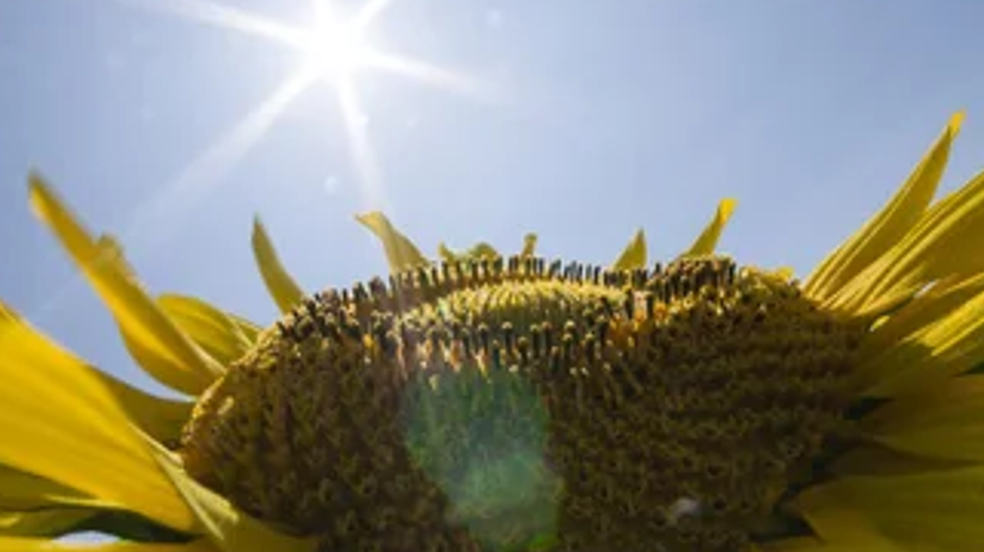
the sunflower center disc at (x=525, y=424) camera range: 30 cm
